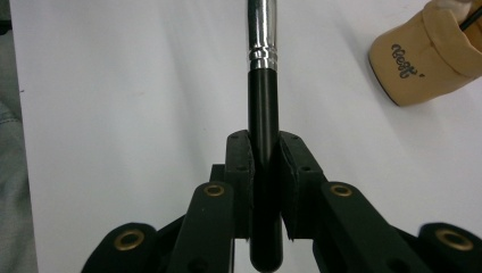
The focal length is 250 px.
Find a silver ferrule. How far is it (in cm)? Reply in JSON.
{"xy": [263, 35], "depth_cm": 8.6}
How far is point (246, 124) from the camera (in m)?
0.194
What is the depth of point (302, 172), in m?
0.068
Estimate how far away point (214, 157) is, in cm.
17.7
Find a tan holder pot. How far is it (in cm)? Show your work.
Pixel: (425, 57)
Endpoints: (408, 20), (454, 89)
Size in the image = sqrt((454 - 408)**2 + (89 - 20)**2) = 83 px
Actual size ~ 7.1 cm
Depth = focal length * actual size / size in the image = 250 * 7.1 / 83 = 21.4 cm
